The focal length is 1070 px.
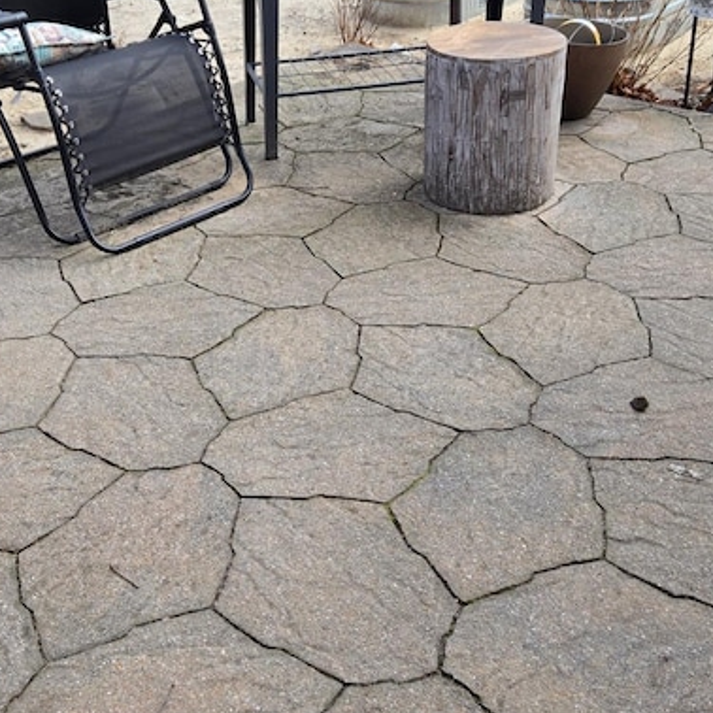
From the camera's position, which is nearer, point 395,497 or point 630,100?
point 395,497

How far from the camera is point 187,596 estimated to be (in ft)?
6.77

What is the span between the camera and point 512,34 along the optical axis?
3423mm

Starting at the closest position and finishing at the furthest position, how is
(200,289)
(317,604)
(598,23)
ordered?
(317,604) < (200,289) < (598,23)

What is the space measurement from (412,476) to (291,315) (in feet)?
2.52

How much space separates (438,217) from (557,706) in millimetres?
1941

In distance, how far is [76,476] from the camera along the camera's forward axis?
2.38 m

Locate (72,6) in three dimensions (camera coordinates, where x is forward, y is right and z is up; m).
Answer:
(3.75, -1.02, 1.26)

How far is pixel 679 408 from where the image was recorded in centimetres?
257

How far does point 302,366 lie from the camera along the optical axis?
8.99ft

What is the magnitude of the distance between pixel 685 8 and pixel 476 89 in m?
2.34

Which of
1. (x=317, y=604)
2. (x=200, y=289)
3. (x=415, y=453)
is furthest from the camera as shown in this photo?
(x=200, y=289)

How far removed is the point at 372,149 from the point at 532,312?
1328 millimetres

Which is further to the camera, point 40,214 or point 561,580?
point 40,214

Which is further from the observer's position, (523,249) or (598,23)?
(598,23)

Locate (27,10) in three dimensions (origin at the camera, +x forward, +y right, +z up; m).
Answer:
(3.65, -1.16, 1.22)

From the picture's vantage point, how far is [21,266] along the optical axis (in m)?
3.26

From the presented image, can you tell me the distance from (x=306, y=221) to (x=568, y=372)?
115 cm

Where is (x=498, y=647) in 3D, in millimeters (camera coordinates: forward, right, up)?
(1954, 251, -514)

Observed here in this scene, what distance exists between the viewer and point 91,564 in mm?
2140

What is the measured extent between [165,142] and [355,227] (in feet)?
2.19

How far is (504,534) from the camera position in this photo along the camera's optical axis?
7.22 ft

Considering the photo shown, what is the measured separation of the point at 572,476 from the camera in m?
2.36
